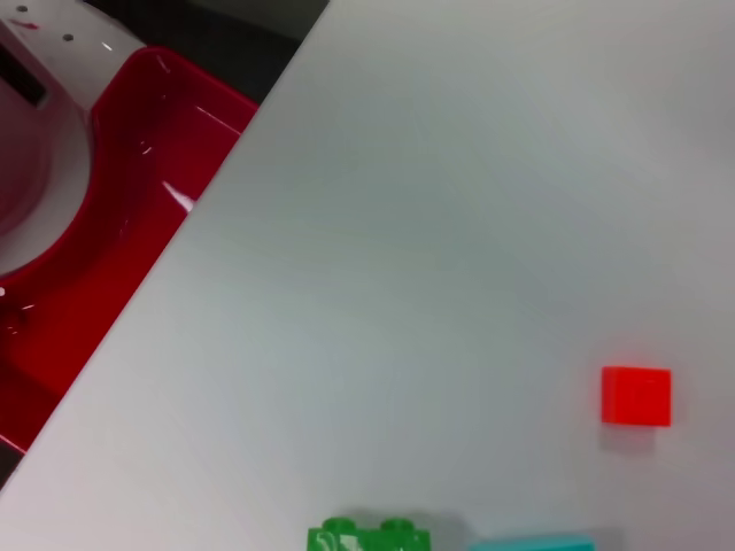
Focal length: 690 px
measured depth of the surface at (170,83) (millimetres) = 679
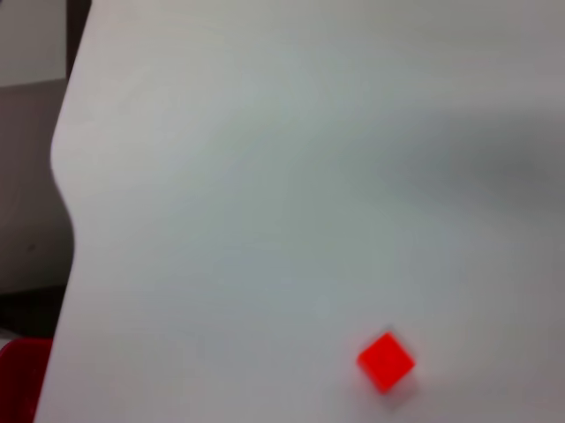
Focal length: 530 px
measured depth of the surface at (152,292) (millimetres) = 220
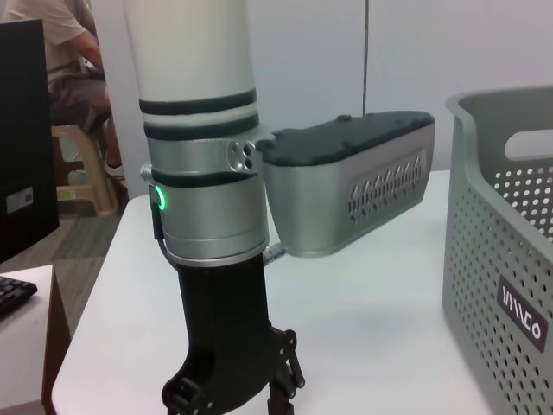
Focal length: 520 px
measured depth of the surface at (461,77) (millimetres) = 772
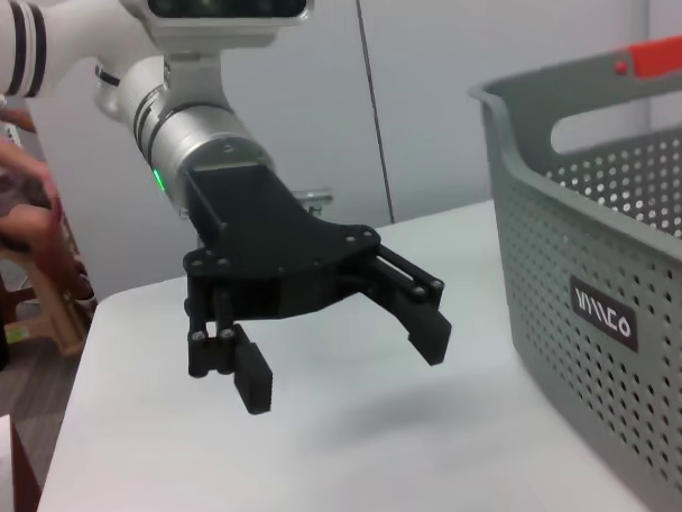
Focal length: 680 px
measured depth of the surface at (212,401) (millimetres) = 518
